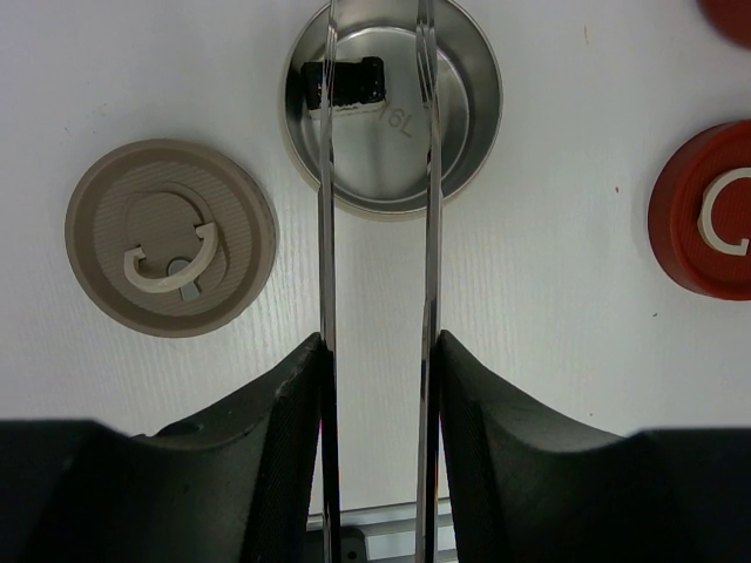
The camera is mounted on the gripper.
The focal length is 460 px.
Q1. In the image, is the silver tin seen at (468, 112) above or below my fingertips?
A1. above

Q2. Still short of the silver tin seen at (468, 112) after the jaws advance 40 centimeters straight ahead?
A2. no

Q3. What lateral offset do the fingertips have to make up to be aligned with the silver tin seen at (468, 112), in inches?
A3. 2.1 inches right

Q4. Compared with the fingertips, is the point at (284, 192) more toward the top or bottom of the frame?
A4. top

